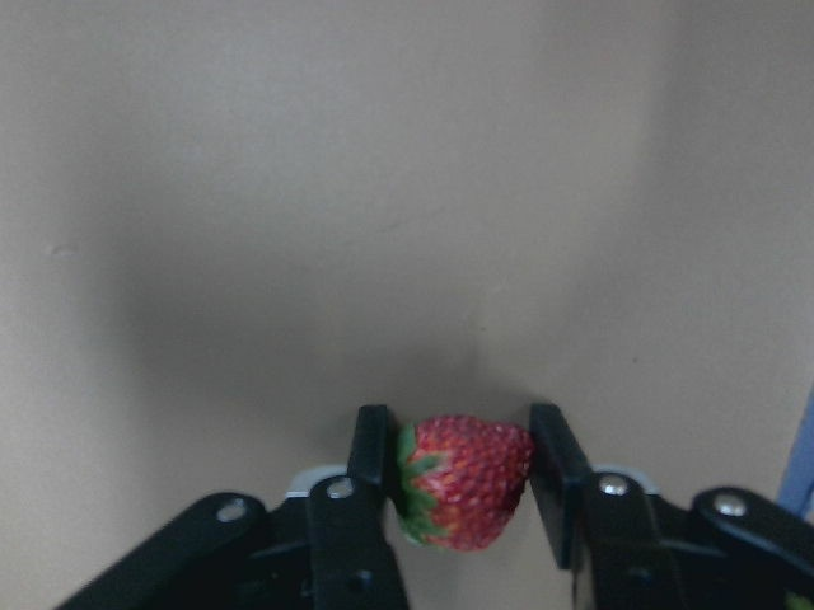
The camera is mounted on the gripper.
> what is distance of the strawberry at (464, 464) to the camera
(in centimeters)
12.9
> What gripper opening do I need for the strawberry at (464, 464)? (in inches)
1.1
